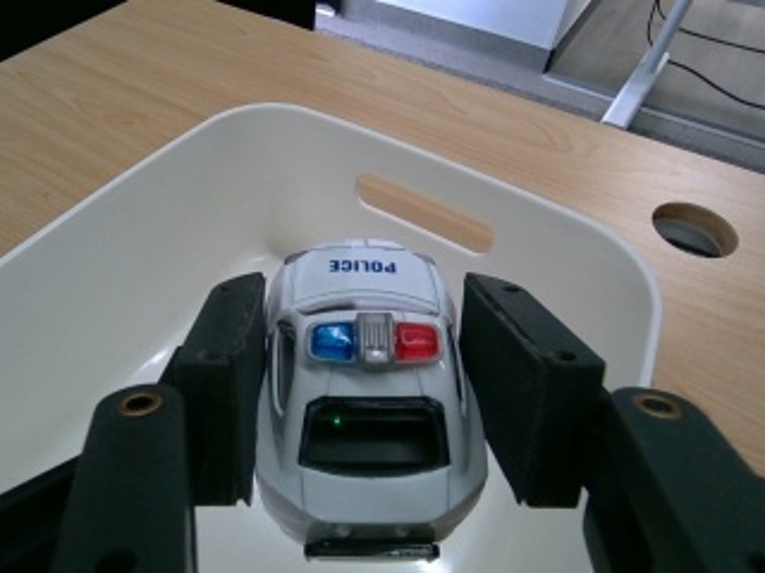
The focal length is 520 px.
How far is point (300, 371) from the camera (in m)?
0.080
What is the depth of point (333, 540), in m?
0.074
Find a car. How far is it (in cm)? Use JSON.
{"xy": [371, 447], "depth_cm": 7.5}
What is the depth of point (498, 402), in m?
0.081
